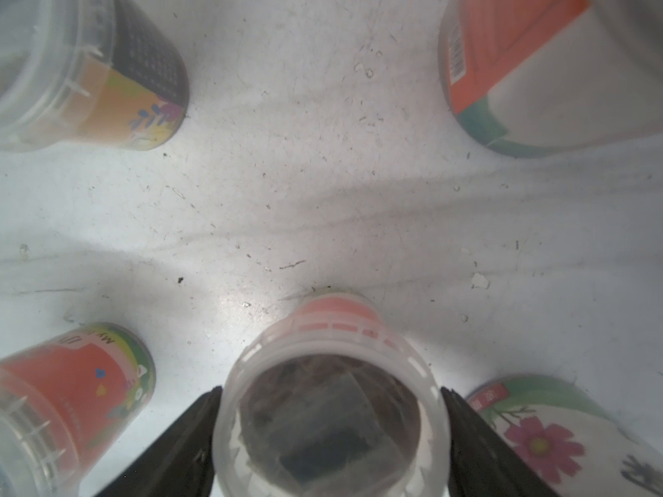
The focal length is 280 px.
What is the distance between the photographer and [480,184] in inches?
4.90

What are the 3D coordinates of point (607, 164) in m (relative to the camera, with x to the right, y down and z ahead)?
(0.118, -0.034, 0.120)

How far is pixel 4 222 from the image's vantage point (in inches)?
5.51

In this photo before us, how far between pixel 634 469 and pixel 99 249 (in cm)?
23.0

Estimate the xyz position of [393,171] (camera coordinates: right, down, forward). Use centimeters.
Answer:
(2.8, -3.2, 12.6)

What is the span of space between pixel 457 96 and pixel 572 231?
78 millimetres

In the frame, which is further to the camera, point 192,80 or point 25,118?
point 192,80

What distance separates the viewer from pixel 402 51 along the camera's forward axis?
11.8 centimetres

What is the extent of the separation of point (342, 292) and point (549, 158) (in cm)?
10.6

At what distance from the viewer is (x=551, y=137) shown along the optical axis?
0.315ft

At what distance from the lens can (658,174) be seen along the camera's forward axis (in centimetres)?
12.0

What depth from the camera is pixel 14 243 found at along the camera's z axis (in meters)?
0.142

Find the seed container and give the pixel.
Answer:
(326, 430)

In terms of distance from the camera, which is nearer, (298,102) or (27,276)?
(298,102)

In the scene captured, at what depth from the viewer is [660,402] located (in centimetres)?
13.6

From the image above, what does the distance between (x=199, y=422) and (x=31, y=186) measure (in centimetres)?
14.6

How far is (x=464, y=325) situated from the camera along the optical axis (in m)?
0.136

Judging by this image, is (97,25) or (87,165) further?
(87,165)
